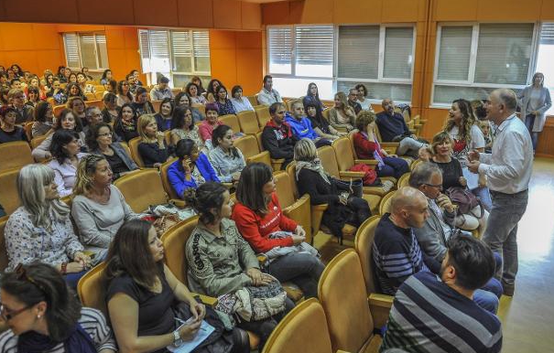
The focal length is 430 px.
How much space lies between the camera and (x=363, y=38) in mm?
9304

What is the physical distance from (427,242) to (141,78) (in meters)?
12.5

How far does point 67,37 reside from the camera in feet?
50.4

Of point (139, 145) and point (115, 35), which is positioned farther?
point (115, 35)

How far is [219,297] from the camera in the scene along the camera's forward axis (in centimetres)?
240

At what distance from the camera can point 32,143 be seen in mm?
4780

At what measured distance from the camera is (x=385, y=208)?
125 inches

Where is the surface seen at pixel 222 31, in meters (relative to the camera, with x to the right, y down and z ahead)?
(-1.39, -3.68, 10.87)

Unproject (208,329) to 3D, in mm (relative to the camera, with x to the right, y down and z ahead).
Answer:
(-346, 773, 2162)

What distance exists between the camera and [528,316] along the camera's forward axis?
10.7 ft

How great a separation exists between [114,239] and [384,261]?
4.75 feet

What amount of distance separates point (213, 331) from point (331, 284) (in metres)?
0.64

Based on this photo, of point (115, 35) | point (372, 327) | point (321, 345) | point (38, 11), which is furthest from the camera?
point (115, 35)

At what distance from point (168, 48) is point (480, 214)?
11.7 m

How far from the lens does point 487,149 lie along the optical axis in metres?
6.02

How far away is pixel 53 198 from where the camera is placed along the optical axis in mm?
2701

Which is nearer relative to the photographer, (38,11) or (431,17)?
(38,11)

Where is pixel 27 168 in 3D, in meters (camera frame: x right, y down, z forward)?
(-1.53, -0.05, 2.63)

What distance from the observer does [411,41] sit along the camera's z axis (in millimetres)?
8776

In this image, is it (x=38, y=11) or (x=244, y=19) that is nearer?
(x=38, y=11)

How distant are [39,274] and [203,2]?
27.1 ft

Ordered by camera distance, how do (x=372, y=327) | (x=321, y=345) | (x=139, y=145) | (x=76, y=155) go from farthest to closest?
(x=139, y=145) → (x=76, y=155) → (x=372, y=327) → (x=321, y=345)

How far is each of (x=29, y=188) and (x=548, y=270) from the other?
4.29 metres
